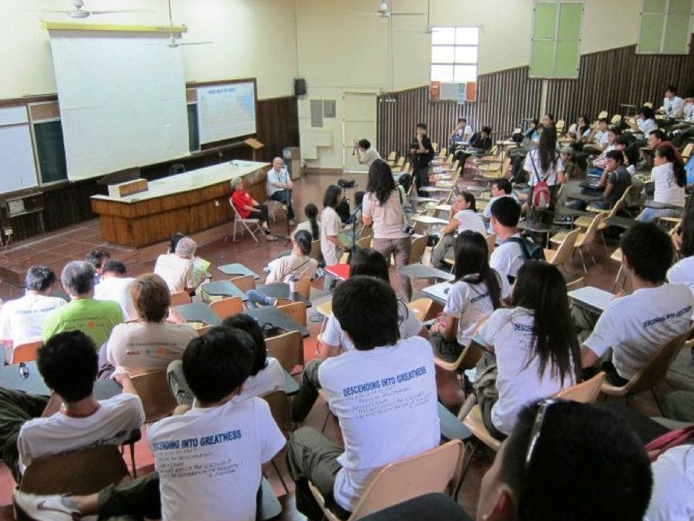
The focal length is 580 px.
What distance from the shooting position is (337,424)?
3.78m

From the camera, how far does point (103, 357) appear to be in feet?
12.2

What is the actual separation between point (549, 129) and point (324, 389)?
6171 millimetres

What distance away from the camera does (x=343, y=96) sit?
14.9m

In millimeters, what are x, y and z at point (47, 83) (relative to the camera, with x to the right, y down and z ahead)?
(-4592, -2719, 8885)

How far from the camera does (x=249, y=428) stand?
6.52 feet

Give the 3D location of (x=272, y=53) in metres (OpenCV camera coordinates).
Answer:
(-1.84, -5.10, 14.21)

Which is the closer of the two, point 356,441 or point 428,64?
point 356,441

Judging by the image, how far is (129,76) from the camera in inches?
398

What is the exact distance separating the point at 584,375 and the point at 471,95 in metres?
12.3

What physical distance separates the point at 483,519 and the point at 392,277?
19.1 feet

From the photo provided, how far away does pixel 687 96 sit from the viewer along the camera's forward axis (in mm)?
13500

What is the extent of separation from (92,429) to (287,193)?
26.0 feet

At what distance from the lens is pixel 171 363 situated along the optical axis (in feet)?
10.3

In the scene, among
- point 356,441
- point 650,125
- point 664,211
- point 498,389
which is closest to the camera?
point 356,441

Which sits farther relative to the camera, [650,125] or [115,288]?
[650,125]

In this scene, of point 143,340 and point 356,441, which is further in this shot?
point 143,340

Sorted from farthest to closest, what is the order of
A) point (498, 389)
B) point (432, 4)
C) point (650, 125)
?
point (432, 4) > point (650, 125) > point (498, 389)

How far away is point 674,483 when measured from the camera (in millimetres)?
1617

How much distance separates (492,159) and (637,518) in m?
11.3

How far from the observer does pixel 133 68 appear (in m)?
10.2

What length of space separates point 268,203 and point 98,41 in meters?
4.03

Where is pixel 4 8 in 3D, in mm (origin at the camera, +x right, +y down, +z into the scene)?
(-4791, -3530, 8105)
